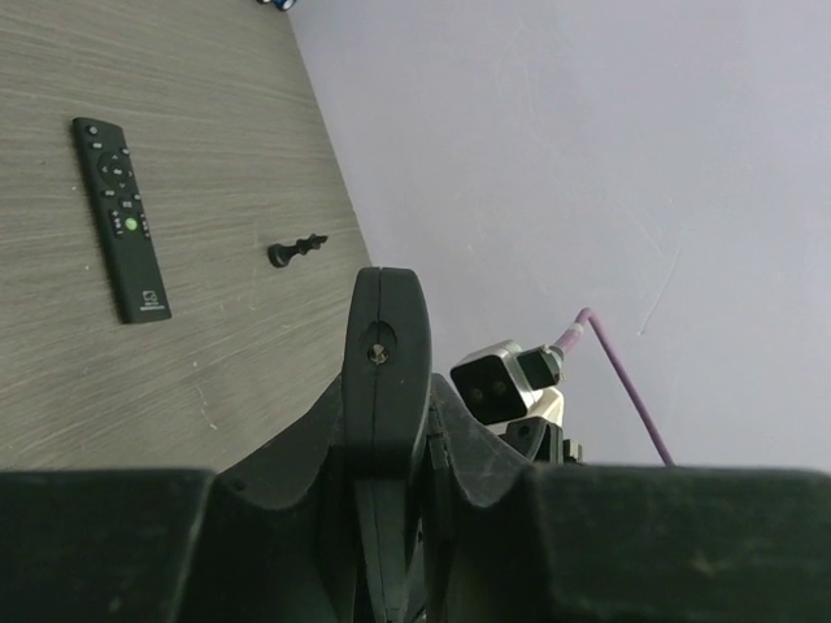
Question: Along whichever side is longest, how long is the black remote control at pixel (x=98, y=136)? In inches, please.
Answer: 6 inches.

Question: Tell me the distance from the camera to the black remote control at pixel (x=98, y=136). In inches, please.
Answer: 16 inches.

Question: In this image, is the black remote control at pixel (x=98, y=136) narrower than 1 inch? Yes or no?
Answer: No.

